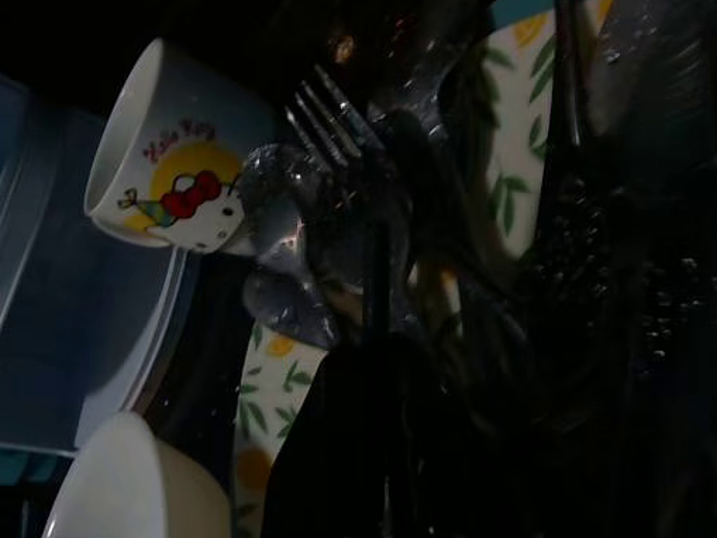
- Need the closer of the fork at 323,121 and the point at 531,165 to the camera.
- the point at 531,165
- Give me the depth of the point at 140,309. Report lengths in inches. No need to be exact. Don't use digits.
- thirteen inches
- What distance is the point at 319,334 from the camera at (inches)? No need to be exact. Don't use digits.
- six inches
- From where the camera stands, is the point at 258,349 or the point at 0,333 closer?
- the point at 258,349
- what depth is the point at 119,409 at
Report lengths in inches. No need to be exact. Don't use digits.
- thirteen inches
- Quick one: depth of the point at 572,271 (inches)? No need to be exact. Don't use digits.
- four inches
